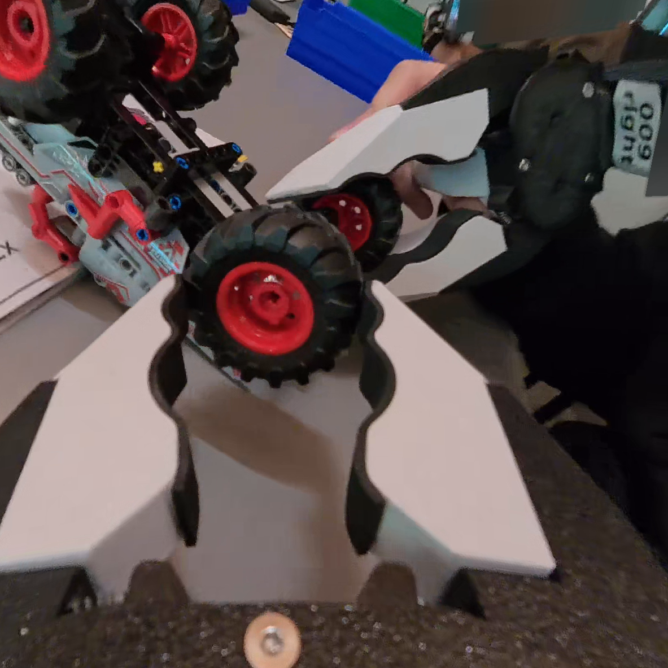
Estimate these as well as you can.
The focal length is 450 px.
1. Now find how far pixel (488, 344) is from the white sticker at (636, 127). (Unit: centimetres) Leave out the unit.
17.9
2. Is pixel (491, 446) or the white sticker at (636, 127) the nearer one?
pixel (491, 446)
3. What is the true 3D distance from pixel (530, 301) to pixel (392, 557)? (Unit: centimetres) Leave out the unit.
35.7
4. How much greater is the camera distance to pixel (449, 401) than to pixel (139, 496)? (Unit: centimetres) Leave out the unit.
2.6
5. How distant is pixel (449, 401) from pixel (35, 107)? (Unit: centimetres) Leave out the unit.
15.0
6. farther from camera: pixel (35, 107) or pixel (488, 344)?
pixel (488, 344)
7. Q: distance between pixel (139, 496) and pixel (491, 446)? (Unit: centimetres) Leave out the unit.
5.9
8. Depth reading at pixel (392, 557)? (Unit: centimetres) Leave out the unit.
7.3
